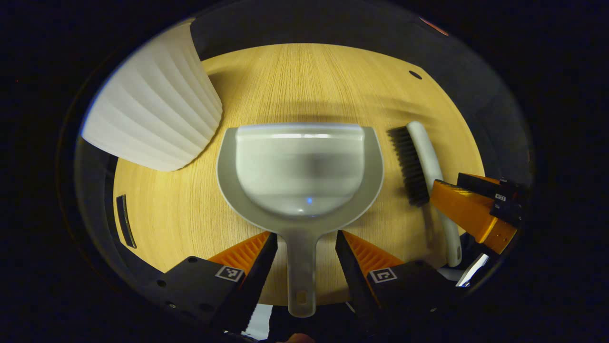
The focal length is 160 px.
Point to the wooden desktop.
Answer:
(304, 80)

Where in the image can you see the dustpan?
(300, 172)

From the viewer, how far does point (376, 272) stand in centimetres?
6.9

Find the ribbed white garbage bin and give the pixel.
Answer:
(152, 109)
